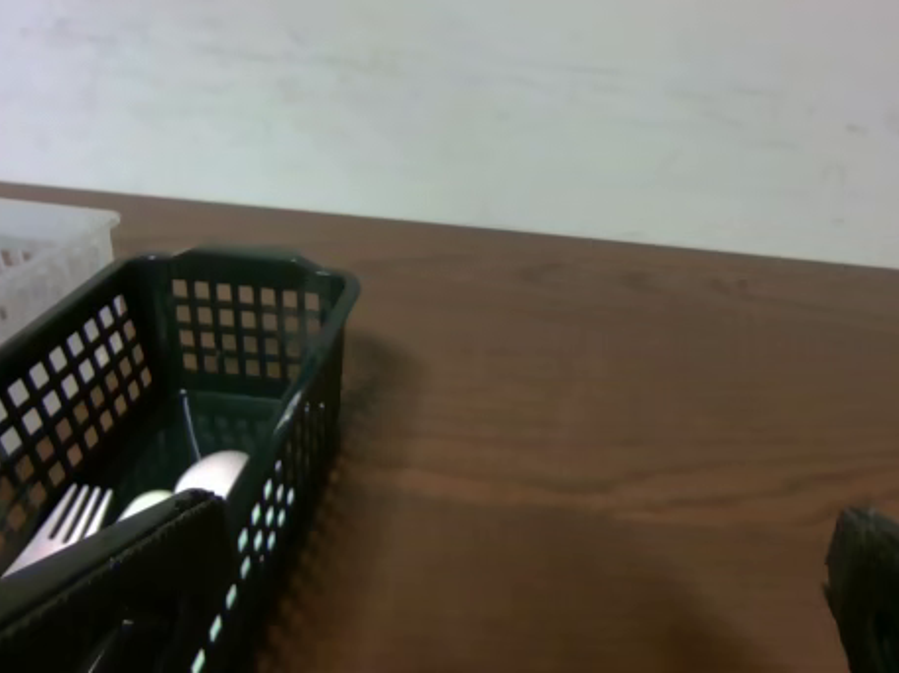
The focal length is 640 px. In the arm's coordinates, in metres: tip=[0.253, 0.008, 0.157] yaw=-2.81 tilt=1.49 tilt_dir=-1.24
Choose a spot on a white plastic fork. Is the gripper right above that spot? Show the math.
White plastic fork: at (77, 518)
Where the gripper would land: below the image
Error right in the image: about -0.193 m
Error up in the image: about 0.132 m
Image right, in the arm's axes = (cos(yaw), sin(yaw)) = (cos(-2.81), sin(-2.81)) = (-0.946, -0.326)
Image up, in the arm's axes = (-sin(yaw), cos(yaw)) = (0.326, -0.946)
Move = error right * image right + error up * image up = -0.193 * (-0.946, -0.326) + 0.132 * (0.326, -0.946) = (0.226, -0.062) m
New position = tip + move = (0.253, 0.008) + (0.226, -0.062) = (0.479, -0.054) m
Distance to move = sqrt(0.226^2 + (-0.062)^2) = 0.234 m
Lined up (within 0.02 m)? 0.234 >= 0.02, so no
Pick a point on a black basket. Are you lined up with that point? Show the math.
Black basket: at (178, 367)
Where the gripper would land: below the image
Error right in the image: about -0.194 m
Error up in the image: about 0.233 m
Image right, in the arm's axes = (cos(yaw), sin(yaw)) = (cos(-2.81), sin(-2.81)) = (-0.946, -0.326)
Image up, in the arm's axes = (-sin(yaw), cos(yaw)) = (0.326, -0.946)
Move = error right * image right + error up * image up = -0.194 * (-0.946, -0.326) + 0.233 * (0.326, -0.946) = (0.259, -0.157) m
New position = tip + move = (0.253, 0.008) + (0.259, -0.157) = (0.512, -0.149) m
Distance to move = sqrt(0.259^2 + (-0.157)^2) = 0.303 m
Lined up (within 0.02 m)? 0.303 >= 0.02, so no
